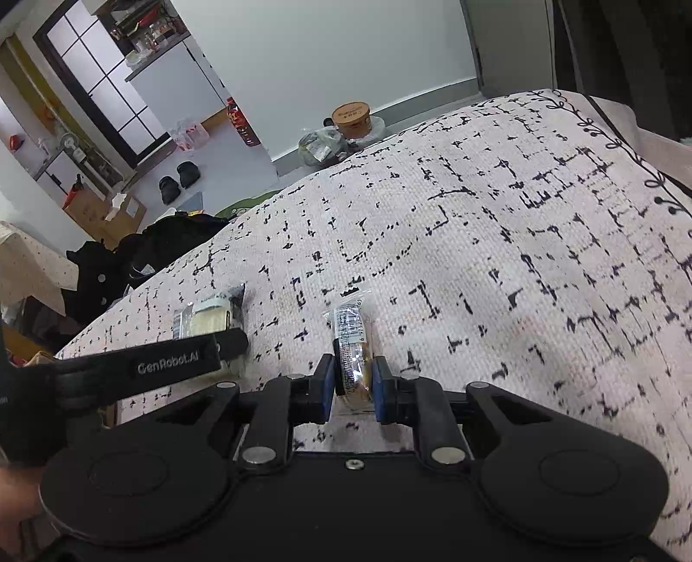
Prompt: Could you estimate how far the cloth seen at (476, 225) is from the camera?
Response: I'd estimate 0.172 metres.

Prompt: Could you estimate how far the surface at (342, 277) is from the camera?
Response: I'd estimate 0.214 metres.

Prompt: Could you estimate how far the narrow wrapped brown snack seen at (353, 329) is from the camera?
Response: I'd estimate 0.147 metres.

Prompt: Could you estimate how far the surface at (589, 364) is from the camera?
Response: I'd estimate 0.109 metres.

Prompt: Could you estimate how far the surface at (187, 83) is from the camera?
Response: I'd estimate 1.718 metres.

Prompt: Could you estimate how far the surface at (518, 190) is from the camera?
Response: I'd estimate 0.192 metres.

